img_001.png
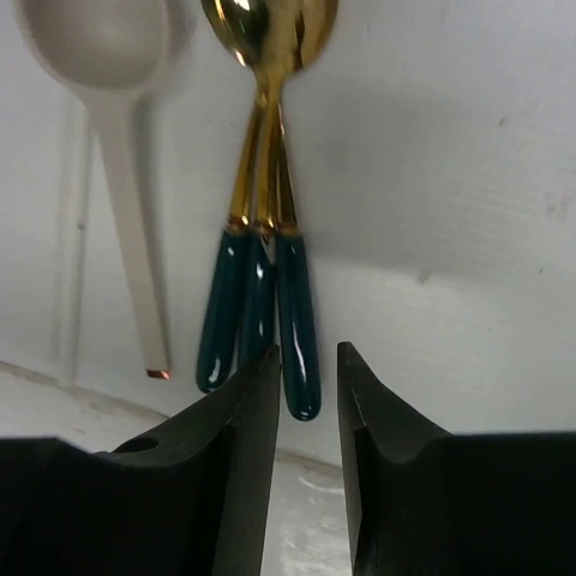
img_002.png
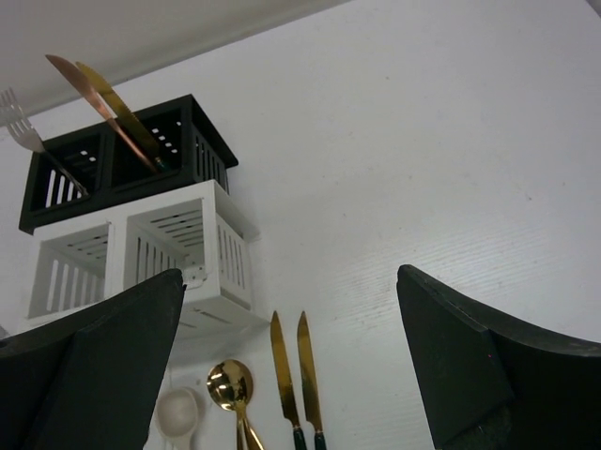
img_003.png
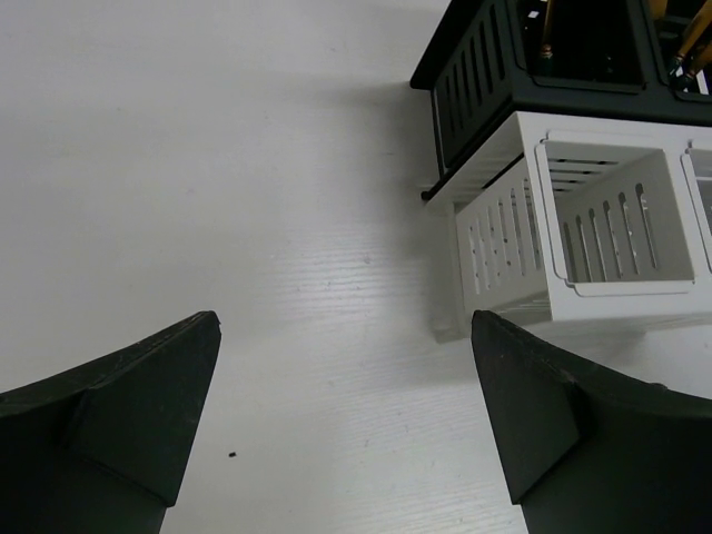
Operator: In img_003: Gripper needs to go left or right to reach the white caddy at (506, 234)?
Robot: Right, I think.
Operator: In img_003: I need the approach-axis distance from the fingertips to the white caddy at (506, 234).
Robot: 9.1cm in the pointing direction.
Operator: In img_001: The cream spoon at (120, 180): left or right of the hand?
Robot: Pretty sure it's left.
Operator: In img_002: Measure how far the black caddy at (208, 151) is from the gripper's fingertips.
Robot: Looks like 30.0cm.
